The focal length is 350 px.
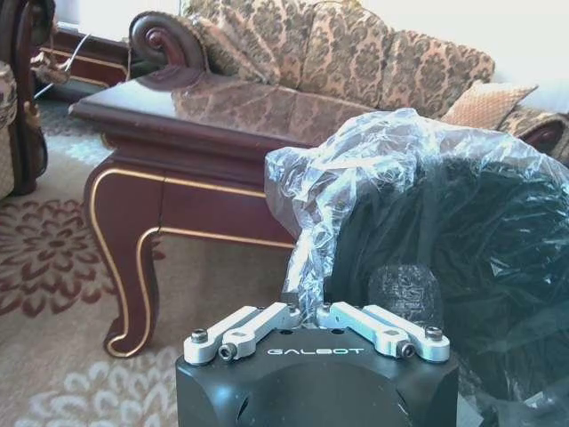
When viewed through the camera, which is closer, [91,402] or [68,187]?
[91,402]

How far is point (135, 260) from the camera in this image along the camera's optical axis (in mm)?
591

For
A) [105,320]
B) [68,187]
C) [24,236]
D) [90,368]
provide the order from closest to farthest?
[90,368], [105,320], [24,236], [68,187]

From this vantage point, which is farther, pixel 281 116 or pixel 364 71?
pixel 364 71

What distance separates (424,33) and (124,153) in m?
2.24

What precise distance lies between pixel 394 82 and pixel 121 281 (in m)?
2.04

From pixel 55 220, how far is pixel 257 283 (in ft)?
2.09

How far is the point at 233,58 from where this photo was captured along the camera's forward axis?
5.076 feet

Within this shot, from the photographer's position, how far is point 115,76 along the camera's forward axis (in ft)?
4.98

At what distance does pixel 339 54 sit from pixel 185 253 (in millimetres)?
1587

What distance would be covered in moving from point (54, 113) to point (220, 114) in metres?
1.79

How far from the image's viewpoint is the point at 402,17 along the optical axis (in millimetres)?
2280

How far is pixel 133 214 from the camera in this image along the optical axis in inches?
21.71

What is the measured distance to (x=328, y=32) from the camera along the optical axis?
201.5 cm

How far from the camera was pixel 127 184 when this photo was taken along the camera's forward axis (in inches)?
20.81

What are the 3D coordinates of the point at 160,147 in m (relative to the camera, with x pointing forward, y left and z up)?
(0.501, 0.179, 0.102)

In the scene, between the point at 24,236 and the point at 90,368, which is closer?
the point at 90,368

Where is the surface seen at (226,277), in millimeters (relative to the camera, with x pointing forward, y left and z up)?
(989, 166, -170)

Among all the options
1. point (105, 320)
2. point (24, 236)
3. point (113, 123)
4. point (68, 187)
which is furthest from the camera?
point (68, 187)

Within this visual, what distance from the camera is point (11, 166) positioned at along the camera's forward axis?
1.01 metres

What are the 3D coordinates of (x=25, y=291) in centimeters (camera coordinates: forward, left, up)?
(77.5, 58.1, -16.4)

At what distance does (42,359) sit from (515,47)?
313.2cm

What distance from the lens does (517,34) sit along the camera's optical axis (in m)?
2.42
